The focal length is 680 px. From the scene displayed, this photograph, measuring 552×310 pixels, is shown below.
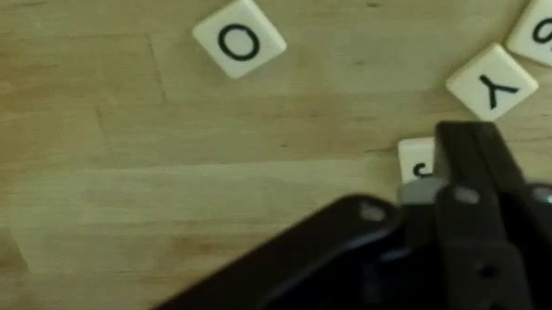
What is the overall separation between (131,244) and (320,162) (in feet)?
0.245

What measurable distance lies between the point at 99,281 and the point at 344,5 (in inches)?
5.51

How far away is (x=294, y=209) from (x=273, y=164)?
0.065 ft

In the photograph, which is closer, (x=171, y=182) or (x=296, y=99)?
(x=296, y=99)

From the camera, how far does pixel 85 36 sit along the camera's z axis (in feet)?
0.624

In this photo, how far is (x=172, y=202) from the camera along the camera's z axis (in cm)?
22.6

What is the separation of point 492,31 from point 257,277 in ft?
0.352

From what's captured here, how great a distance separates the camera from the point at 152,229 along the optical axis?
0.234 m

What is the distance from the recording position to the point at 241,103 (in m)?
0.199

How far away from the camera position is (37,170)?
223mm

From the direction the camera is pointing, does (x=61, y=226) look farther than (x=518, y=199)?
Yes

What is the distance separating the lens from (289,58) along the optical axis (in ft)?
0.616

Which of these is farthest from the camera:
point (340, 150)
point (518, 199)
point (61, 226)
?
point (61, 226)

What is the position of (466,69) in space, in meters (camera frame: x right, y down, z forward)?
(0.052, -0.023, 0.181)

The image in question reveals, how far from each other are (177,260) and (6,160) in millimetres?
65

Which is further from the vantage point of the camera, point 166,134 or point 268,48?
point 166,134

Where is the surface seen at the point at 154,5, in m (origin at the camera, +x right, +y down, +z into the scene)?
(-0.032, -0.040, 0.182)

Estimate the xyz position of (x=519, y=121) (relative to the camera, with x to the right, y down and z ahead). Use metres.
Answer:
(0.072, -0.010, 0.194)

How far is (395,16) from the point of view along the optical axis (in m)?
0.176

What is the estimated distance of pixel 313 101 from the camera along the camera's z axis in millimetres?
196

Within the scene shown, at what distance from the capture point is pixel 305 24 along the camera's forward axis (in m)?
0.181

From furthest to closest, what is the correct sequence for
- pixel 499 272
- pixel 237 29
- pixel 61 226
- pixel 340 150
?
pixel 61 226 → pixel 340 150 → pixel 237 29 → pixel 499 272

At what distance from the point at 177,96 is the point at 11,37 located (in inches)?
1.87
